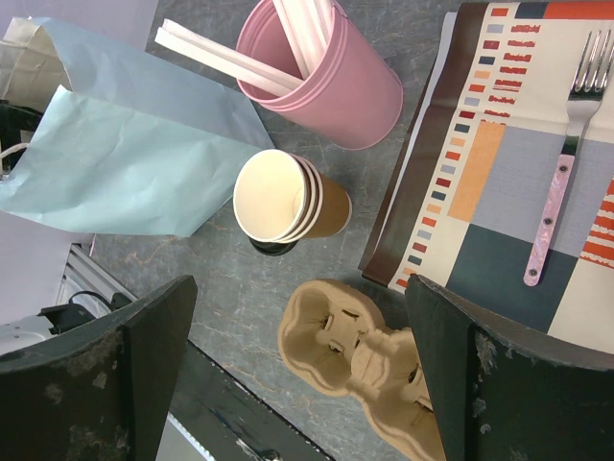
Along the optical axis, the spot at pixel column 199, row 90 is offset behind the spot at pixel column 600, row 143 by 11.8 cm.
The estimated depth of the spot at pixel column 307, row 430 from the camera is 44.6 cm.
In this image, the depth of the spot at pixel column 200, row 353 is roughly 55.6 cm.
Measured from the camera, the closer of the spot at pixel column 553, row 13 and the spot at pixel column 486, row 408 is the spot at pixel column 486, row 408.
